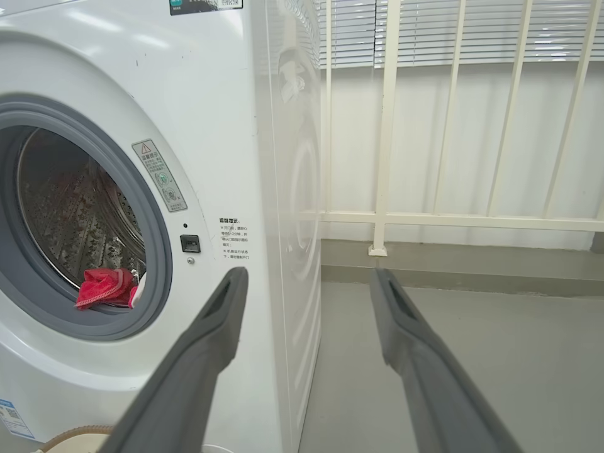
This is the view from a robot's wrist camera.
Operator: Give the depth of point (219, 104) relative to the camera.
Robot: 29.5 cm.
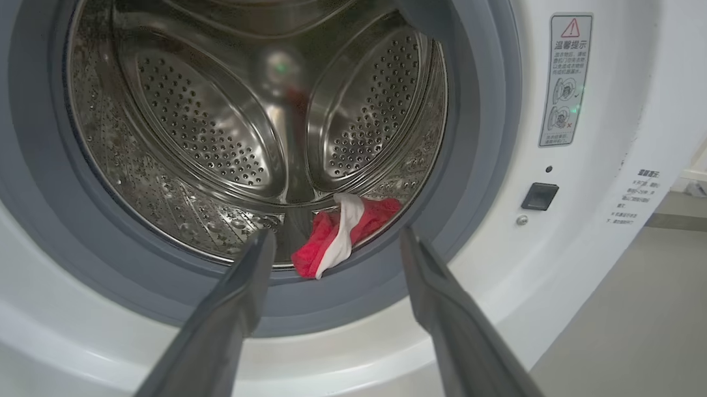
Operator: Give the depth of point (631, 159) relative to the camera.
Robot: 22.0 cm.
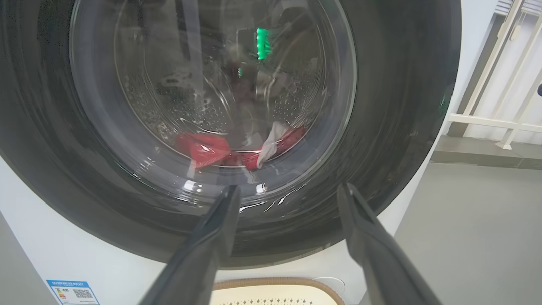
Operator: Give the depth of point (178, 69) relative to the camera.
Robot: 36.0 cm.
